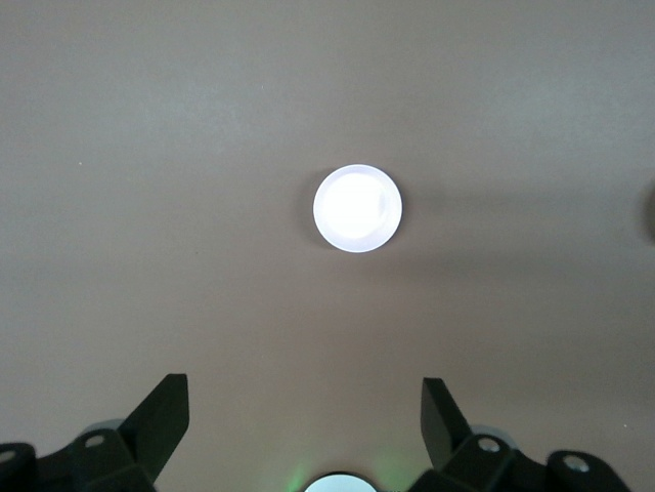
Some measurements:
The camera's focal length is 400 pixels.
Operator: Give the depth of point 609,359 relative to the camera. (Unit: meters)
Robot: approximately 0.623 m
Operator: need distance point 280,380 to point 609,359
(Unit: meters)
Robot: approximately 0.524 m
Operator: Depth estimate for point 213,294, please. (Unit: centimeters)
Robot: approximately 60.8 cm
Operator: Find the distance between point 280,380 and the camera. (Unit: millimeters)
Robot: approximately 639 mm
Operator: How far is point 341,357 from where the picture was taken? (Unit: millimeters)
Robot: approximately 629 mm
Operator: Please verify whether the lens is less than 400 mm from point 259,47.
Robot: no
